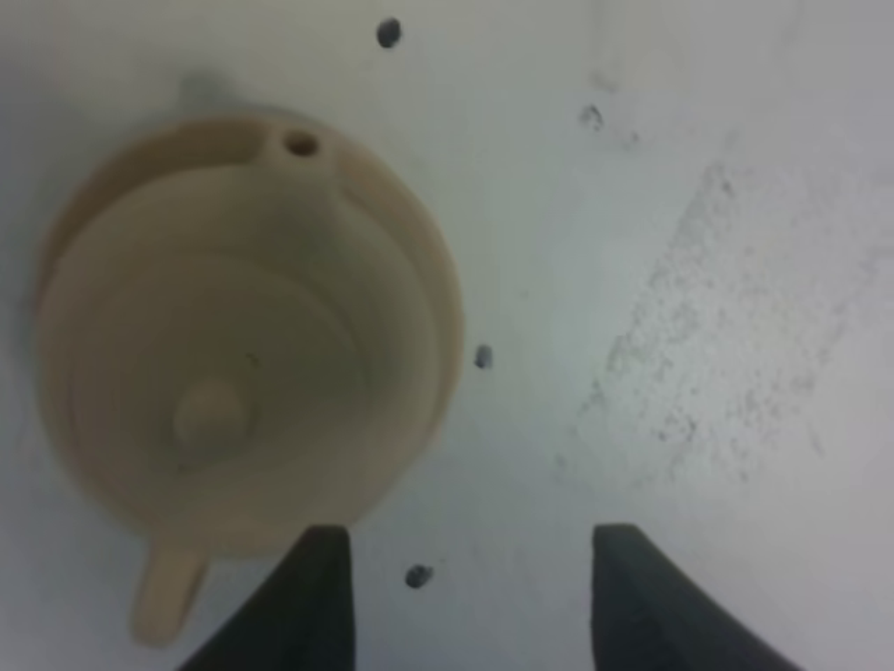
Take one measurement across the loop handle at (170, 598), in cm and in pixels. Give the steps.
Actual size ≈ 1.2 cm
Opposite edges: (139, 588), (190, 605)
Size in the image = √((190 - 139)² + (605 - 588)²) = 54 px
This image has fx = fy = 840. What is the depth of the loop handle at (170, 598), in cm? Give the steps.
Distance from the camera = focal length · actual size / size in the image = 840 · 1.2 / 54 = 18.7 cm
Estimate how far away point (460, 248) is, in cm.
22.3
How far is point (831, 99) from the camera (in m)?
0.220
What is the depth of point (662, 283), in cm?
22.9
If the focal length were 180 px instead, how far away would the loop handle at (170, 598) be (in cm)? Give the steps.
Distance from the camera = focal length · actual size / size in the image = 180 · 1.2 / 54 = 4.0 cm
